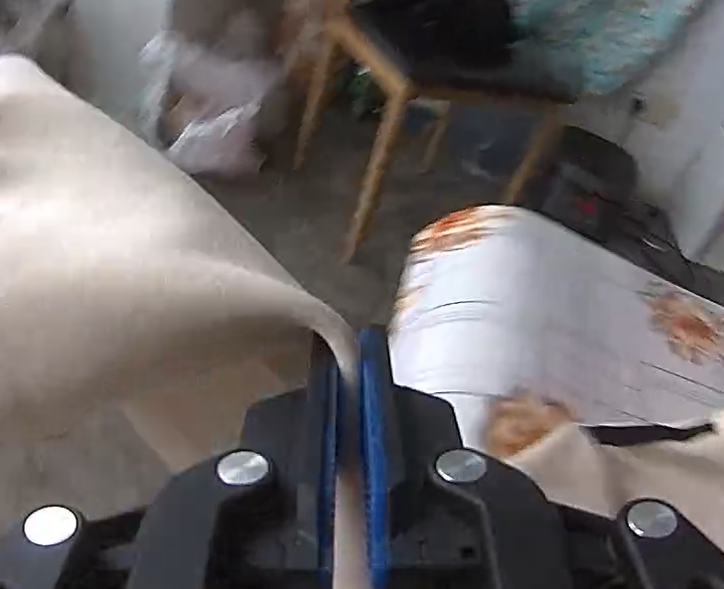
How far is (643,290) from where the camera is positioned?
52.6cm

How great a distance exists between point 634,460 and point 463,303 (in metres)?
0.172

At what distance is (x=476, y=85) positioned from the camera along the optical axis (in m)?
0.993

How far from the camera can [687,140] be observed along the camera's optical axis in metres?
1.609

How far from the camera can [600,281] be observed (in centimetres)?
51.2

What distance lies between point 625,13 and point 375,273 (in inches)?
40.20

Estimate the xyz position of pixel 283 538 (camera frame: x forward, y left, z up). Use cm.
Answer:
(6.7, 0.9, -2.9)

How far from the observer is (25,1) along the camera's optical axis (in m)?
1.307

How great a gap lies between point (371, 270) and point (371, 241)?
8.9 centimetres

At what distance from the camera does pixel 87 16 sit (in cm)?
120.3

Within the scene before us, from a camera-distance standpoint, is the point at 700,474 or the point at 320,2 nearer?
the point at 700,474

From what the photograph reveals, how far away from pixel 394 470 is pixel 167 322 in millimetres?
49

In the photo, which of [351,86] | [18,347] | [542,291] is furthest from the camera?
[351,86]

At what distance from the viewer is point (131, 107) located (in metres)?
1.299

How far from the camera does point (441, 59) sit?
1.011 m

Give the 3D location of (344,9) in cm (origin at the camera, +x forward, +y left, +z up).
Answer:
(110.6, 3.3, 55.6)

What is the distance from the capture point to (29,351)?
0.353 ft

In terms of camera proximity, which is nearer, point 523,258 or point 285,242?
point 523,258

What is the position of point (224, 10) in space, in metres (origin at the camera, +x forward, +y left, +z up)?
(1.352, 0.336, 0.688)

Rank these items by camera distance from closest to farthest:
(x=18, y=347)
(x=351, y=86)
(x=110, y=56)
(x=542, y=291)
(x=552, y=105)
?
1. (x=18, y=347)
2. (x=542, y=291)
3. (x=552, y=105)
4. (x=110, y=56)
5. (x=351, y=86)

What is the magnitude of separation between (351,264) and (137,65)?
0.661 m

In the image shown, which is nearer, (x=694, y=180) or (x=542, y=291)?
(x=542, y=291)

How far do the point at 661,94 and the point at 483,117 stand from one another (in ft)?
1.845
